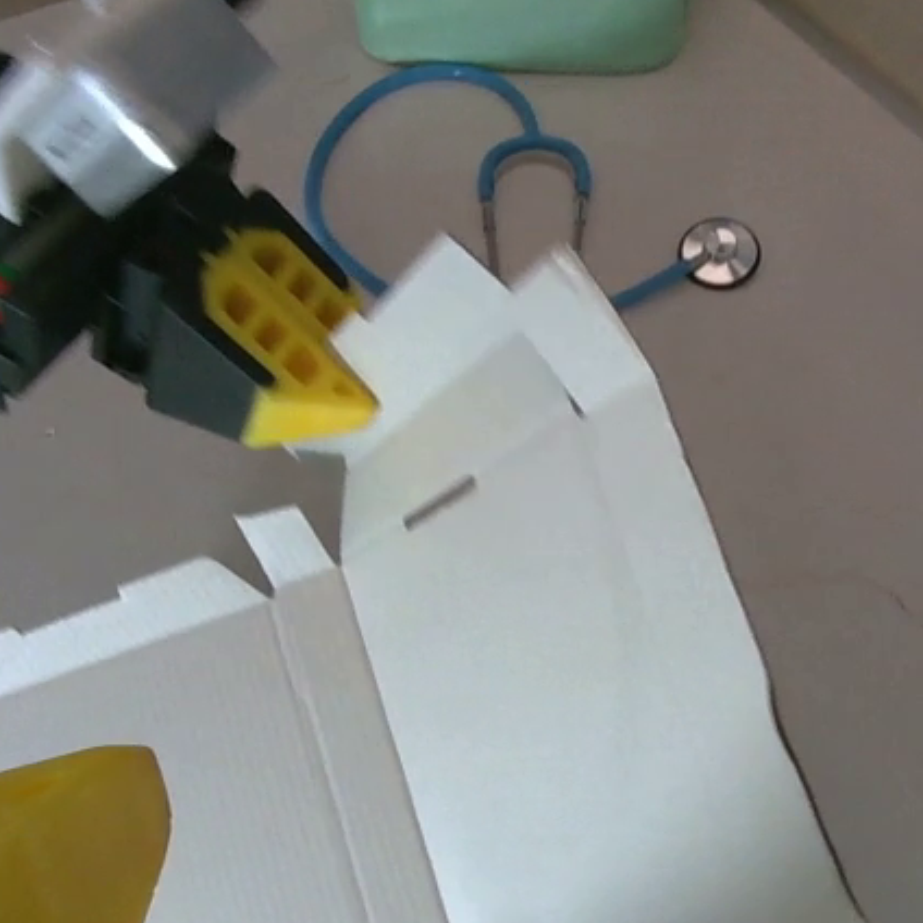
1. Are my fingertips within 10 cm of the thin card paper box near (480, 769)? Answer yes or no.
no
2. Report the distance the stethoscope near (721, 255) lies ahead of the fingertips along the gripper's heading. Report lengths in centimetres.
41.9 cm
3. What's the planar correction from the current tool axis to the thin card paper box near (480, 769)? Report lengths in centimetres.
2.6 cm to the left and 12.4 cm down
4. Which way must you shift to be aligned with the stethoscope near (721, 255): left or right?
right
